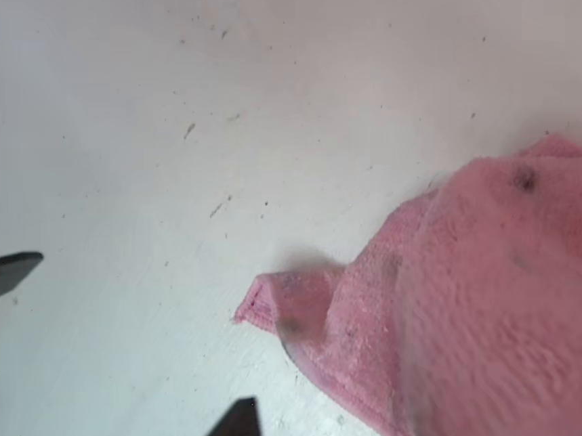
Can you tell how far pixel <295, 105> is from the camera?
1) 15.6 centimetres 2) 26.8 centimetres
2
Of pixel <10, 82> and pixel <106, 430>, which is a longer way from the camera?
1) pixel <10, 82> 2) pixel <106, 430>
1
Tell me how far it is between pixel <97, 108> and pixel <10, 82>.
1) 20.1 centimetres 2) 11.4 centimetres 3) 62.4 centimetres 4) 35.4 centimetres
2
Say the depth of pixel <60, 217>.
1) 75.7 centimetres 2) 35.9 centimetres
2
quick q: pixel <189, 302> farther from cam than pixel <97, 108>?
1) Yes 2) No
2
